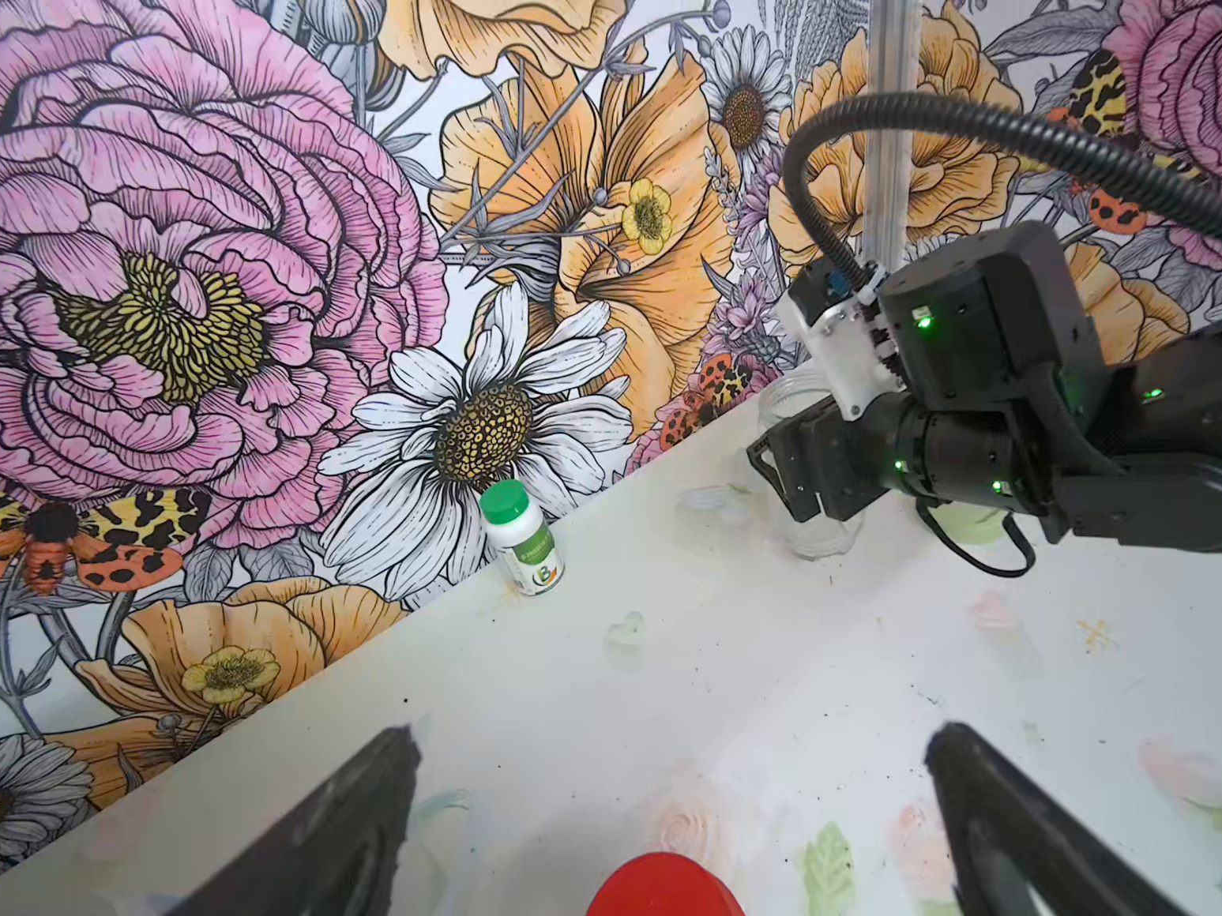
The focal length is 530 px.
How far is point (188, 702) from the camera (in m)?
0.444
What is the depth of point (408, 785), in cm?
9.1
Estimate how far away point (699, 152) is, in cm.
53.0
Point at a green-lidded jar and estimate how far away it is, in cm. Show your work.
Pixel: (520, 538)
Opposite edges: (497, 483), (543, 592)
Span in pixels = √((543 - 497)² + (592 - 483)²) = 118 px
Physical span ≈ 10.6 cm
Depth = focal length · physical span / span in pixels = 530 · 10.6 / 118 = 47.6 cm
